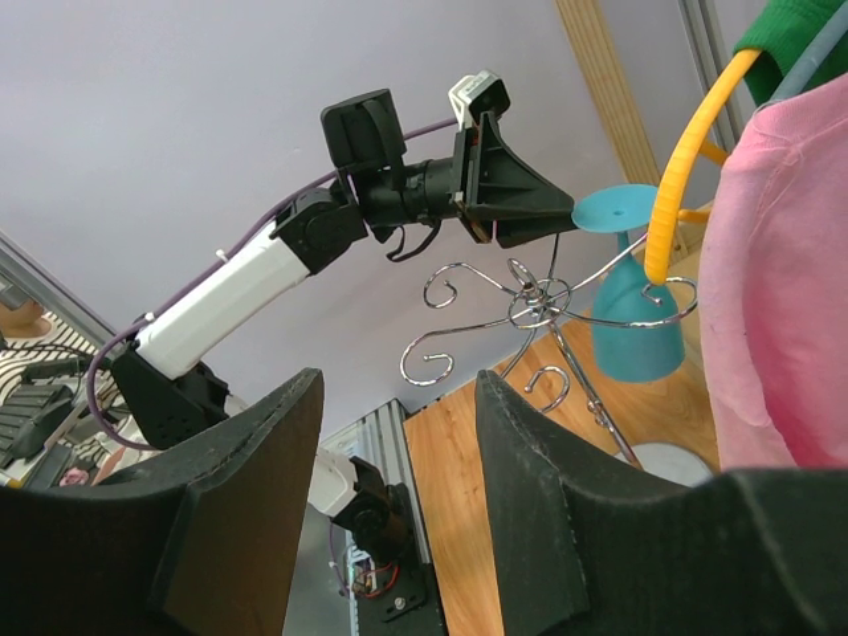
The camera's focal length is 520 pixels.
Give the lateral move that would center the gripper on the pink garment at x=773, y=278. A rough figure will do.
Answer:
For the pink garment at x=773, y=278: 18 cm to the right.
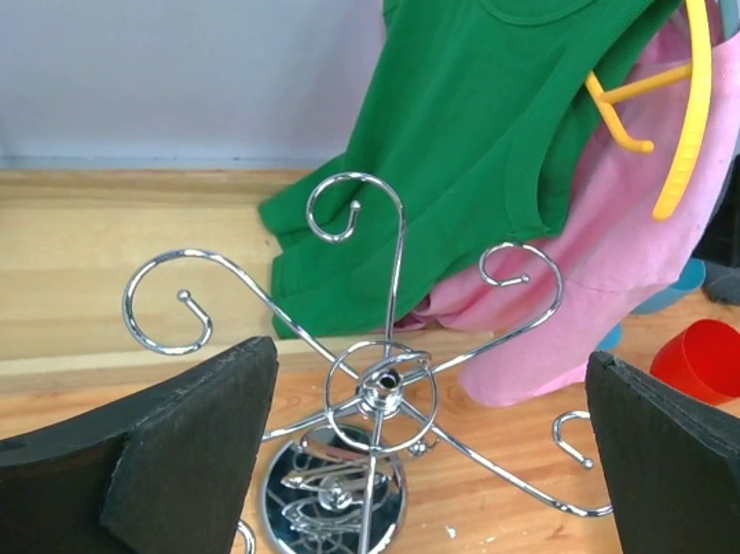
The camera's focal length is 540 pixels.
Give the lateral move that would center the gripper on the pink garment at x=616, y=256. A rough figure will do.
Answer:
For the pink garment at x=616, y=256: 11 cm to the right.
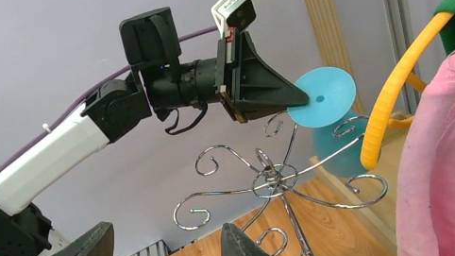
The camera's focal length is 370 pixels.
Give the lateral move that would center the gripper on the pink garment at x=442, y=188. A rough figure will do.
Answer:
For the pink garment at x=442, y=188: 20 cm to the right.
